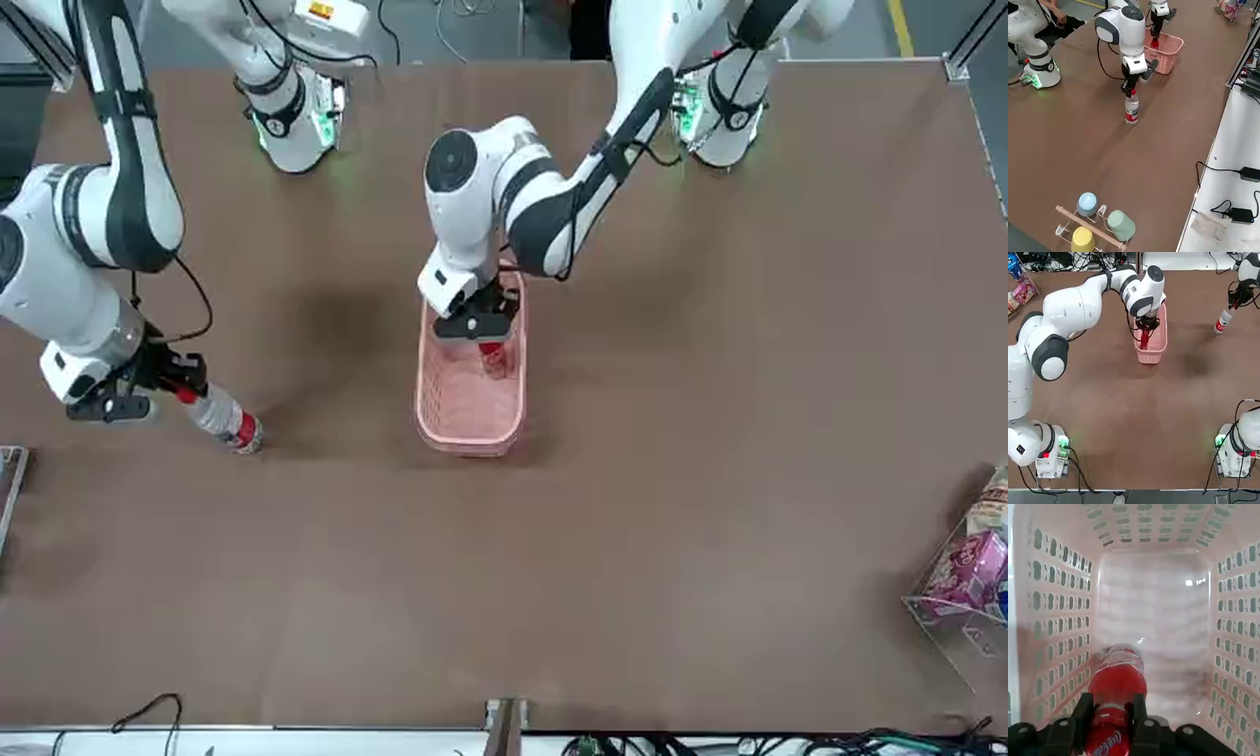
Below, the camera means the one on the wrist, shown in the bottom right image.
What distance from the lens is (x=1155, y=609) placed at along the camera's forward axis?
0.968ft

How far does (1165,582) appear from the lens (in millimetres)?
291

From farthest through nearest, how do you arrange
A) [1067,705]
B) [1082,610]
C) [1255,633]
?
[1082,610], [1067,705], [1255,633]

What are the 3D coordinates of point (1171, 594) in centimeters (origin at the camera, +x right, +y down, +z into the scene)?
(4.8, -4.5, 29.2)

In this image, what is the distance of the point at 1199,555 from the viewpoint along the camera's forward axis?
11.26 inches

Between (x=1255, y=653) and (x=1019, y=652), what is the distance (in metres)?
0.19

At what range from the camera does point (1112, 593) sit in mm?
295

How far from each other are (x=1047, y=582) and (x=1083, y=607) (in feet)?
0.27

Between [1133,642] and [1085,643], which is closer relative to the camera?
[1085,643]

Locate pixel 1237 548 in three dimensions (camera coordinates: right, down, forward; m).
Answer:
(0.100, -0.079, 0.224)

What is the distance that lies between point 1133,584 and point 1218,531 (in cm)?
11.3

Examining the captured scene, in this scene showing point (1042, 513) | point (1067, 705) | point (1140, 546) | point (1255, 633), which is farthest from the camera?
point (1140, 546)

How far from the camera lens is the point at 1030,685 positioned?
163mm

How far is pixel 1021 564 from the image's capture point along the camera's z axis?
14.8cm

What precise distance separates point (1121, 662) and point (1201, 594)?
0.473 ft

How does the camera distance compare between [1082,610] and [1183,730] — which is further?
[1082,610]

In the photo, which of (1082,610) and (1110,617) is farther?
(1110,617)

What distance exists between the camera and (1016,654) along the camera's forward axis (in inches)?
5.78

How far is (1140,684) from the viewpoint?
18.9 cm

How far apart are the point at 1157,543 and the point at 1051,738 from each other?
246 mm

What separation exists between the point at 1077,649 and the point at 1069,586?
7.1cm

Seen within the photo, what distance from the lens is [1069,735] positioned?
0.10 metres

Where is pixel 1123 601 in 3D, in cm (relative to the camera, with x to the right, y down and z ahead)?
(-1.4, -3.8, 29.5)
